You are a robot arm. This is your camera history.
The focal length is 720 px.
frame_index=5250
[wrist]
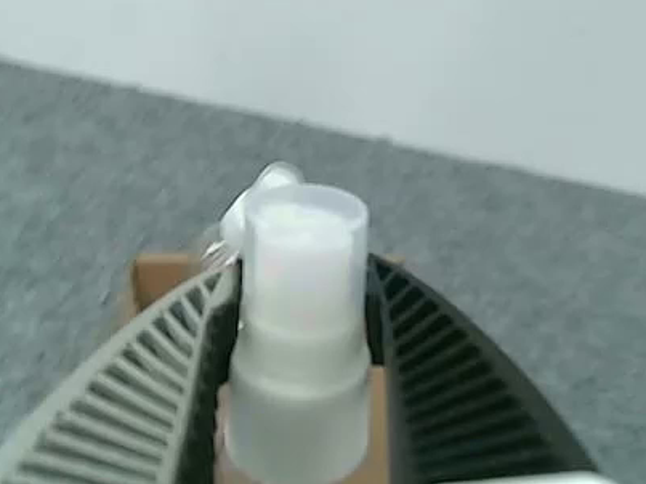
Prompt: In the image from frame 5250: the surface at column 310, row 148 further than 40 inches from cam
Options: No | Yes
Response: No

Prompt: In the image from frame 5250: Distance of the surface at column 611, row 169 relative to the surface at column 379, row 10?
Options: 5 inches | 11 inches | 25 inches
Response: 11 inches

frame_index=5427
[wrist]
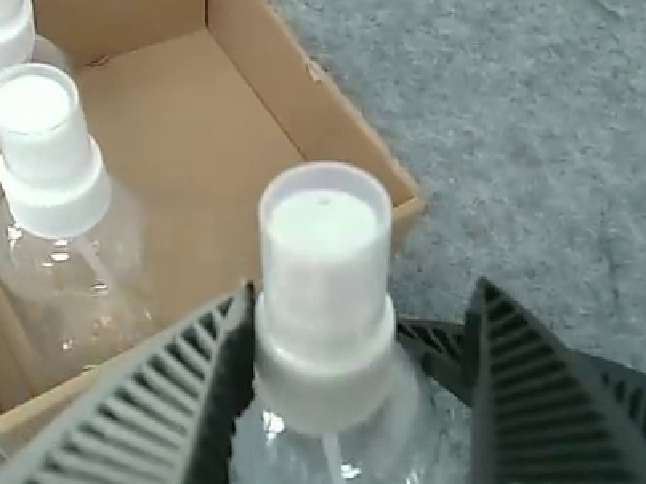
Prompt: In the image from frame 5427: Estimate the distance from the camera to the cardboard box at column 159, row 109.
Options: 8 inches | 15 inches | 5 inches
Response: 15 inches

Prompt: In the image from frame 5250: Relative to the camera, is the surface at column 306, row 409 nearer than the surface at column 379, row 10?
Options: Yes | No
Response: Yes

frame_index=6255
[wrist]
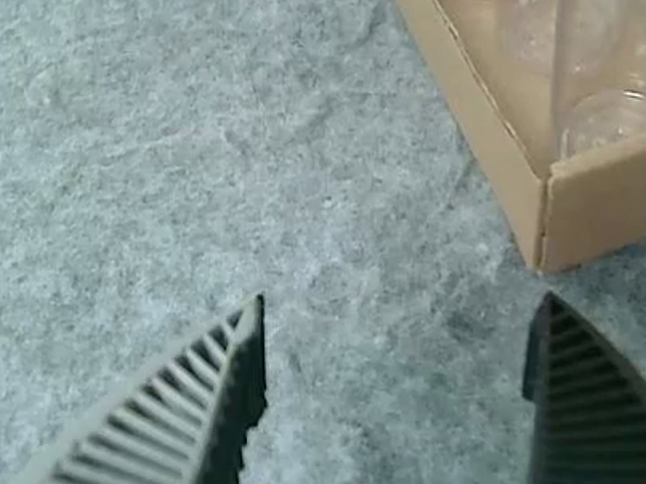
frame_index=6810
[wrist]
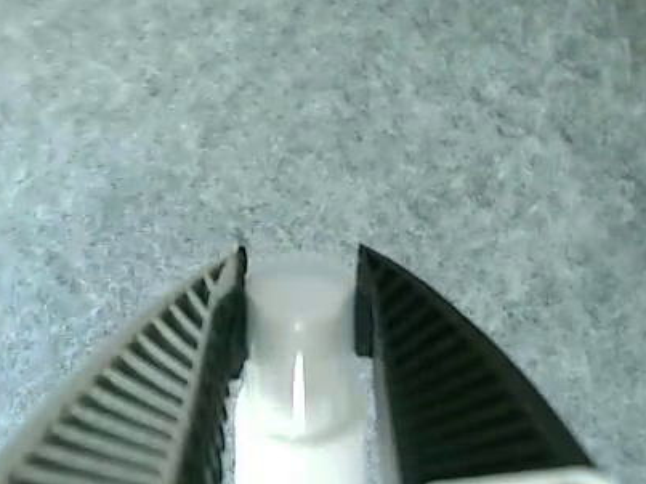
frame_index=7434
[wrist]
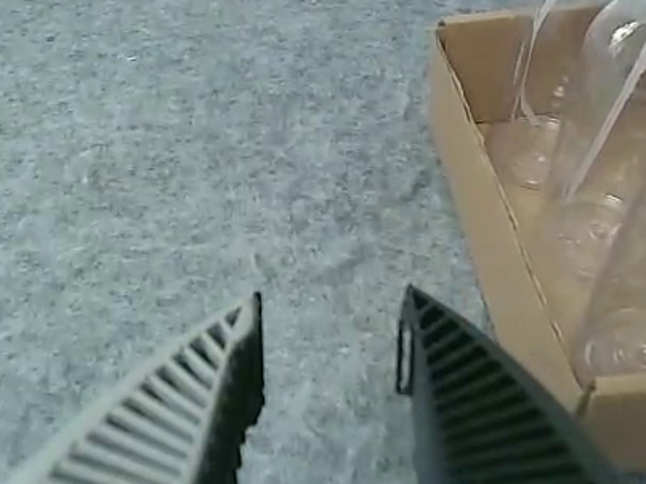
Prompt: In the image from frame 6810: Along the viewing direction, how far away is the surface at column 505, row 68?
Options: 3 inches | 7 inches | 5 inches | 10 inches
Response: 10 inches

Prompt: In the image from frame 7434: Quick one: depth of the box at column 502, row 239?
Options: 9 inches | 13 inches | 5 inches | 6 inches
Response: 9 inches

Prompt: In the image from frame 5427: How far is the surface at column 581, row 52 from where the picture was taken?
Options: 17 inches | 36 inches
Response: 17 inches

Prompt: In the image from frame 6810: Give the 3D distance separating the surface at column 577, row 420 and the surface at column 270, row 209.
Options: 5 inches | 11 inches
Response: 5 inches

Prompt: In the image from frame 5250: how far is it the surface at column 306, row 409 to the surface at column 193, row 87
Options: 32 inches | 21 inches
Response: 21 inches

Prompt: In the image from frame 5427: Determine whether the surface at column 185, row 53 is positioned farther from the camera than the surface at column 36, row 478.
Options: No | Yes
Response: Yes

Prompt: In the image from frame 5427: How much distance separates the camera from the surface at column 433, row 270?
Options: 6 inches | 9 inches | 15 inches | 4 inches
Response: 15 inches

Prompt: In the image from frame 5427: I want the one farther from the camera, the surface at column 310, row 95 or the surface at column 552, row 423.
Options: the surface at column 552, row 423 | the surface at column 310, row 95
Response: the surface at column 310, row 95

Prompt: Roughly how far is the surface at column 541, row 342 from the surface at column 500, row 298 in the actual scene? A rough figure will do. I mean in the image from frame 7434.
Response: 1 inch.

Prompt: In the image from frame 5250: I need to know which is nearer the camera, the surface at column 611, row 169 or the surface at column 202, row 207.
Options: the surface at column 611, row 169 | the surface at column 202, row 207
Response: the surface at column 202, row 207

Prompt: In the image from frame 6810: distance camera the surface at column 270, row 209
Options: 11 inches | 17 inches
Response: 11 inches

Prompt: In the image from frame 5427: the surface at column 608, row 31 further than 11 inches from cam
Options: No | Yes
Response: Yes

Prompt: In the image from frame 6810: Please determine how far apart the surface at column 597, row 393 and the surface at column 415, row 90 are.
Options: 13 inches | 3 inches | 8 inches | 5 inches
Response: 5 inches

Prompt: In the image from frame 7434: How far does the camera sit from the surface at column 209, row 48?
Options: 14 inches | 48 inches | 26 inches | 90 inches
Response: 14 inches

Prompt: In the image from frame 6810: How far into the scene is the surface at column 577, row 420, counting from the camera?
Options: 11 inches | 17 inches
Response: 11 inches

